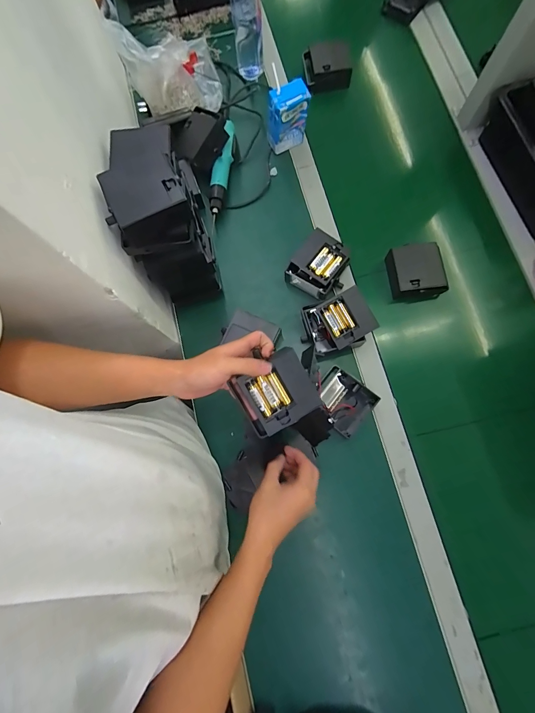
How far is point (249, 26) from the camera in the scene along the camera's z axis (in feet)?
2.126

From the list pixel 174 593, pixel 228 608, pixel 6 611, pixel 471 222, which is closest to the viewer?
pixel 6 611

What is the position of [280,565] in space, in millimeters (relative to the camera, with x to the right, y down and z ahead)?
(23, 374, 580)

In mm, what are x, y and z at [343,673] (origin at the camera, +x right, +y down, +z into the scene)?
(113, 471, 482)

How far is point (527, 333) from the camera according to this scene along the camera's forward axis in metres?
0.705

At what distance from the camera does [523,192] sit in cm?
62.9

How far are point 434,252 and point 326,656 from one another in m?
0.682

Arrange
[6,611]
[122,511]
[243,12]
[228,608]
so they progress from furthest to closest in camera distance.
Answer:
[243,12], [228,608], [122,511], [6,611]

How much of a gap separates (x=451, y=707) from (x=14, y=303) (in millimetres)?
794

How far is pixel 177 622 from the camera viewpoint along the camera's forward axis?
32.2cm

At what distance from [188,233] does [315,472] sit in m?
0.361

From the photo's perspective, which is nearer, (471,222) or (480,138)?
(480,138)

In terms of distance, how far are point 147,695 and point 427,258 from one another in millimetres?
697

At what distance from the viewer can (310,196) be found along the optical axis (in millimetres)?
660

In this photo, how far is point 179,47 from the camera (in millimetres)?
573

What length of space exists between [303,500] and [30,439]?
31.2cm

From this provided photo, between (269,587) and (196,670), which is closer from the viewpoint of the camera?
(196,670)

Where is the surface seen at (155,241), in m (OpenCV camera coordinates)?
(-0.145, -0.150, 0.421)

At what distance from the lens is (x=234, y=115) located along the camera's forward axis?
71.3 cm

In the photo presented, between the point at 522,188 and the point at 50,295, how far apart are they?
2.700 feet

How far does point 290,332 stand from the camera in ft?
2.009

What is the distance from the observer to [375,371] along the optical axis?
570mm

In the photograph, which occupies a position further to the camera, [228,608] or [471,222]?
[471,222]
